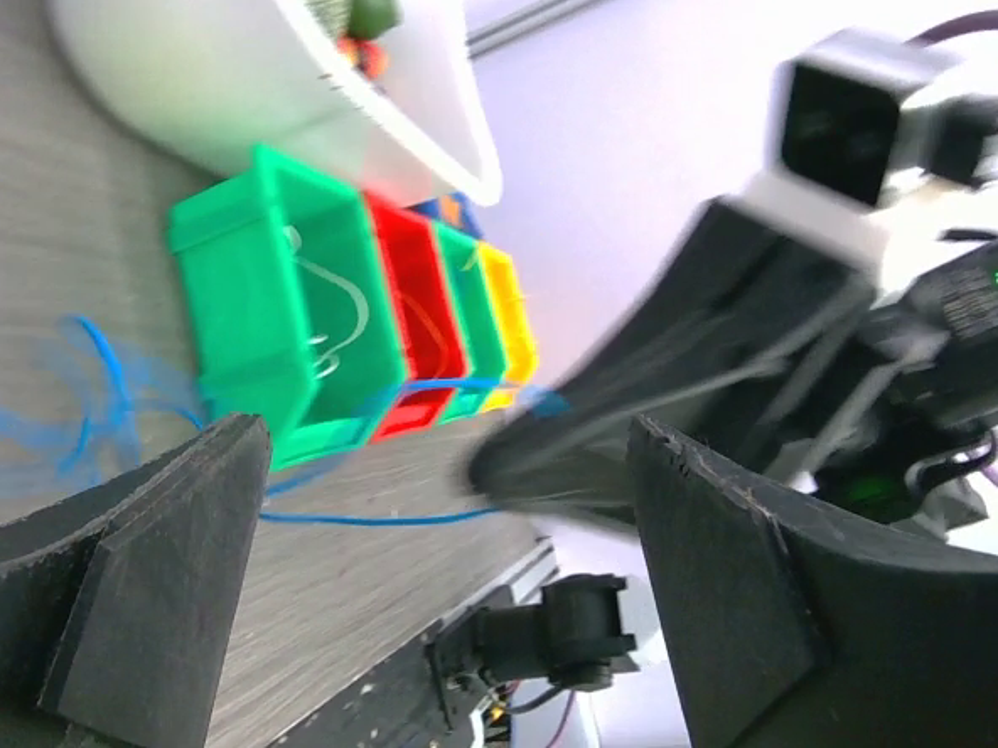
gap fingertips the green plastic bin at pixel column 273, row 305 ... 23.2 cm
